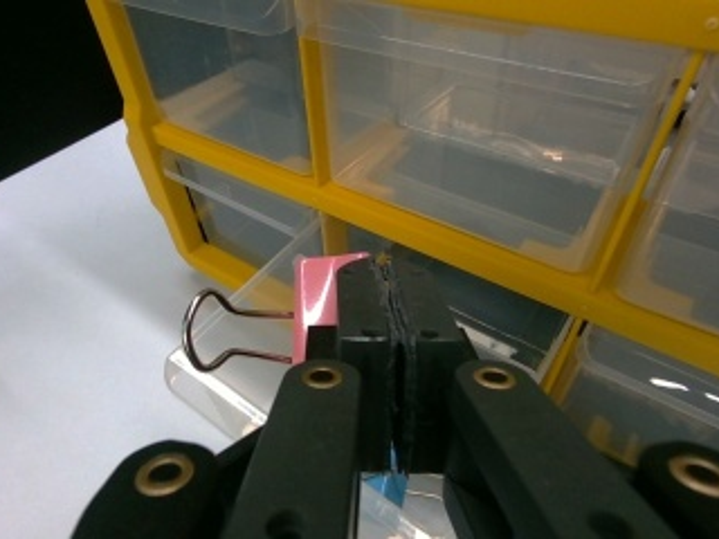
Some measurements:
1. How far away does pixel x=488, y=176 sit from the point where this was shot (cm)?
17.4 centimetres
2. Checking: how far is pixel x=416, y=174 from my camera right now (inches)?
7.6 inches
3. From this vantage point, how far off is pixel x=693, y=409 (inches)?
6.5 inches
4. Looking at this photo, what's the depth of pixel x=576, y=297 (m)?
0.175 metres
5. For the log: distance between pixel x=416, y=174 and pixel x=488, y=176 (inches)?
1.2 inches
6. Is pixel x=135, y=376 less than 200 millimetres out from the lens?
no
